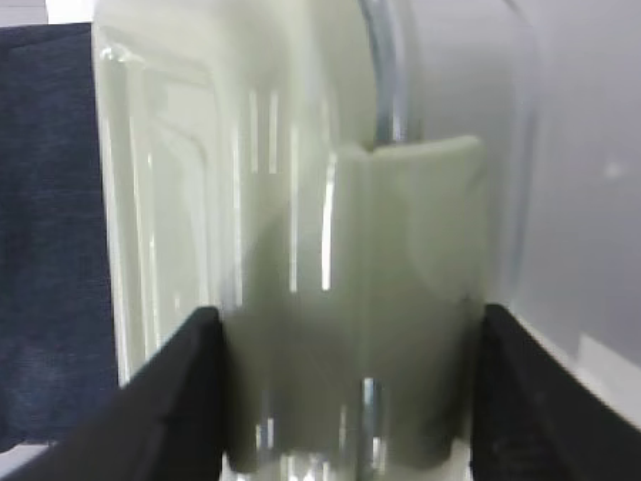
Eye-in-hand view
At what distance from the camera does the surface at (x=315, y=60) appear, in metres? 0.084 m.
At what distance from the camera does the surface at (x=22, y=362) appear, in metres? 0.368 m.
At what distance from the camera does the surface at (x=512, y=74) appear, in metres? 0.132 m.
